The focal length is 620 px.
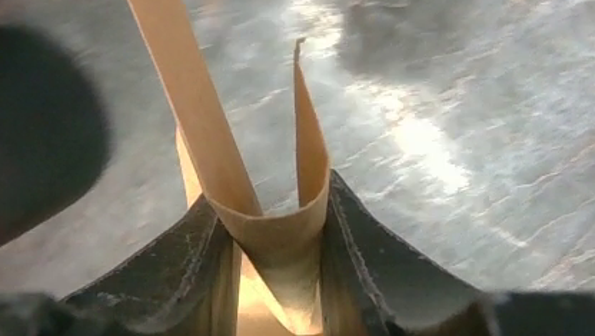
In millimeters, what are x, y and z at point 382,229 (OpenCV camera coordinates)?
(14, 10, 104)

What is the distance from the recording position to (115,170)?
29.0cm

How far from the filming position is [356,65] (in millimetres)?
222

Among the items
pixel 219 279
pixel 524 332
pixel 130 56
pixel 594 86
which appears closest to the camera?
pixel 524 332

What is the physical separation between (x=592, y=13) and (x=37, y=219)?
0.22 m

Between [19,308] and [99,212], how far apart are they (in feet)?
0.94

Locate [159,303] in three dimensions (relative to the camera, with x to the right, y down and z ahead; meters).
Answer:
(-0.016, 0.016, 0.074)

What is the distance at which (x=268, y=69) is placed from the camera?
0.770ft

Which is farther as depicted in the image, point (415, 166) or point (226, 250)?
point (415, 166)

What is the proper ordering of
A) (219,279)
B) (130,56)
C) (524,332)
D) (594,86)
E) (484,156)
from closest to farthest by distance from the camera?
(524,332) → (219,279) → (594,86) → (484,156) → (130,56)

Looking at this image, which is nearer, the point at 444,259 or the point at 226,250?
the point at 226,250

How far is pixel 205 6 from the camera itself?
228 mm

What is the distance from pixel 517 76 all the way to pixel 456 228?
6.9cm

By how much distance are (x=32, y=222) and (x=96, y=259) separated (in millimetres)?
81

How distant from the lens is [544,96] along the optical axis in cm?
20.6

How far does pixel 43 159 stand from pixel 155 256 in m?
0.17

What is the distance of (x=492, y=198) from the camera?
0.767 ft

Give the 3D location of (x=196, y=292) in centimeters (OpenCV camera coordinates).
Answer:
(-1.3, 1.6, 8.0)

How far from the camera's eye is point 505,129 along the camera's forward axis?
217 millimetres

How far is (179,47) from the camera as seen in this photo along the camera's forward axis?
0.424ft

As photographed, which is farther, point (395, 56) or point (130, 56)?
point (130, 56)

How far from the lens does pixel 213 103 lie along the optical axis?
0.453 ft
